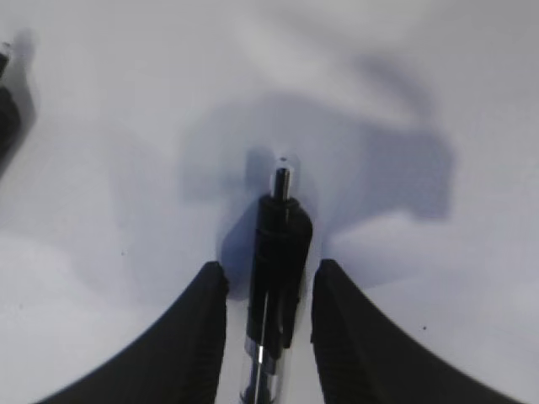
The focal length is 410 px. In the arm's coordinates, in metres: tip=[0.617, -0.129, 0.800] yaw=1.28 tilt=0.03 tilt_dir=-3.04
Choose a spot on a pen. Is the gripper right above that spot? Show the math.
Pen: pixel (283, 236)
Spot straight below the gripper: (267, 272)
Offset right in the image ≈ 0.004 m
Offset up in the image ≈ 0.015 m
Image right, in the arm's axes = (cos(yaw), sin(yaw)) = (cos(1.28), sin(1.28)) = (0.287, 0.958)
Image up, in the arm's axes = (-sin(yaw), cos(yaw)) = (-0.958, 0.287)
Move = offset right × image right + offset up × image up = 0.004 × (0.287, 0.958) + 0.015 × (-0.958, 0.287) = (-0.013, 0.008) m
Target = tip + move = (0.617, -0.129) + (-0.013, 0.008) = (0.604, -0.121) m
Distance to move = √((-0.013)² + 0.008²) = 0.015 m
Lined up (within 0.02 m)? 0.015 < 0.02, so yes
